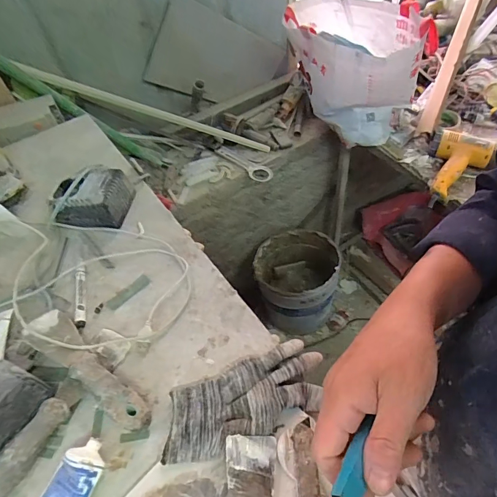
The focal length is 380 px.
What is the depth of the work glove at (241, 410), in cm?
39.6
